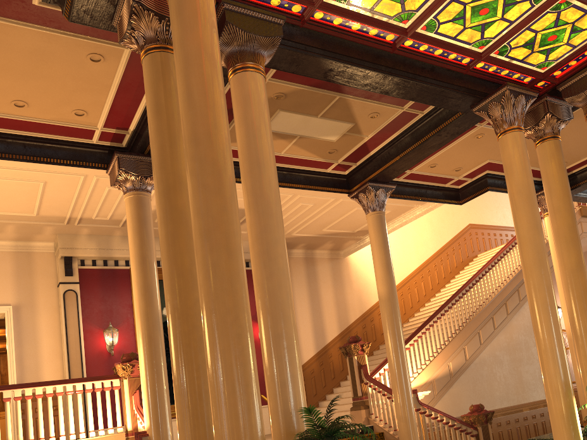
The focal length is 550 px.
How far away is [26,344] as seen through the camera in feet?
37.6

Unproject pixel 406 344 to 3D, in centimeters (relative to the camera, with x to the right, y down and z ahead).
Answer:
(239, 256, 1114)

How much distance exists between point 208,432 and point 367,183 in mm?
6630

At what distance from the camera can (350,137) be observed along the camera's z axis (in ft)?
30.1

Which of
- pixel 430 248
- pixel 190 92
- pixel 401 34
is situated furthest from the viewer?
pixel 430 248

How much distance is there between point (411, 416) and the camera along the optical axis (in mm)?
8994

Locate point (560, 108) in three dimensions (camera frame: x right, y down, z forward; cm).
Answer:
(383, -160, 806)

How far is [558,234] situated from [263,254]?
4.75m

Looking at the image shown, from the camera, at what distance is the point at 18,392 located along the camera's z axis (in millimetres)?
7718

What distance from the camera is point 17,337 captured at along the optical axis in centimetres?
1142

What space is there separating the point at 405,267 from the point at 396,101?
9454mm

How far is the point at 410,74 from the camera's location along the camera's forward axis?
724cm

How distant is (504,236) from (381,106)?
13190mm

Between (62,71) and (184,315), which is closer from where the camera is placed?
(184,315)

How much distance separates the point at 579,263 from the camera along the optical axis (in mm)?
7392

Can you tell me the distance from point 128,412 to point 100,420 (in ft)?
1.33

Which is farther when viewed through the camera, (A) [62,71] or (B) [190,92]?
(A) [62,71]

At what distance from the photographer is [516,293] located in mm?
13375

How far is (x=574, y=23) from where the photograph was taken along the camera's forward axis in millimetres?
7010

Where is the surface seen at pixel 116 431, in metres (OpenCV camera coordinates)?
(-3.69, 4.41, 11.32)

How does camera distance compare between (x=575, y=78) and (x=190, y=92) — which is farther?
(x=575, y=78)

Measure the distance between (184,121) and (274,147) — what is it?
4.90 metres

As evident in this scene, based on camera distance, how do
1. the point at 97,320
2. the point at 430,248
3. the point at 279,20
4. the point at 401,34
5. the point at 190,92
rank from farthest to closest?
the point at 430,248
the point at 97,320
the point at 401,34
the point at 279,20
the point at 190,92
